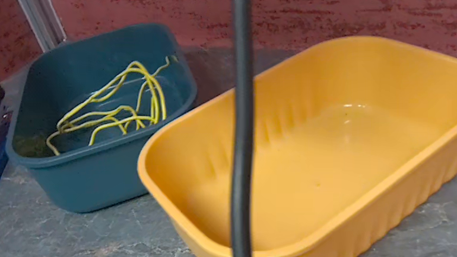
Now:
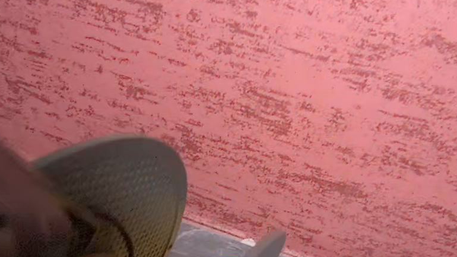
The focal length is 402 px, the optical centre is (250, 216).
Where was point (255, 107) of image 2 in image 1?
out of view
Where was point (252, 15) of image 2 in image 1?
out of view
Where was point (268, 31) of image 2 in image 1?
out of view
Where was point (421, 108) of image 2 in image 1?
out of view
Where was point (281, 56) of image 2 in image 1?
out of view
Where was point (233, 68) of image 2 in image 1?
out of view
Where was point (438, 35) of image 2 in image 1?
out of view
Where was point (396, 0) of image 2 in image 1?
out of view
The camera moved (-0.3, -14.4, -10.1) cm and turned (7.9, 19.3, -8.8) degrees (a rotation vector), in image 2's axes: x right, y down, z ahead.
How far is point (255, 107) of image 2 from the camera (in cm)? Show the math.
Same point in image 1: out of view, so can't triangulate
Depth by eye ≈ 53.8 cm
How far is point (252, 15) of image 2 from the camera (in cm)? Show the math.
Same point in image 1: out of view, so can't triangulate
Depth by eye ≈ 48.0 cm
